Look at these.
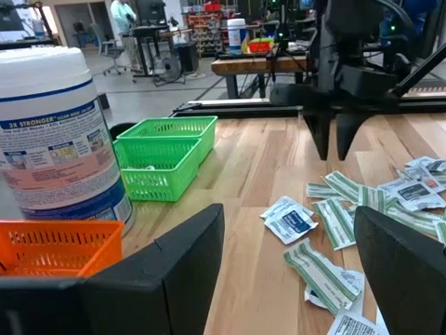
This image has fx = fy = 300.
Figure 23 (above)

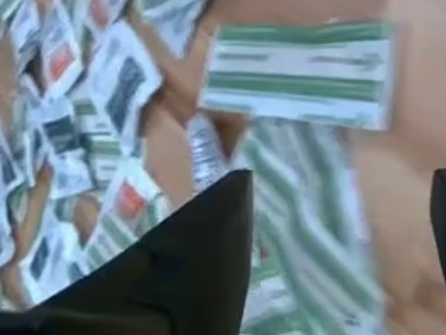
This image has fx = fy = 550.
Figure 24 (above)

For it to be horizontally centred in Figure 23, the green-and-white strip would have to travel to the left.
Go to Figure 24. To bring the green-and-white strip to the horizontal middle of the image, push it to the left.
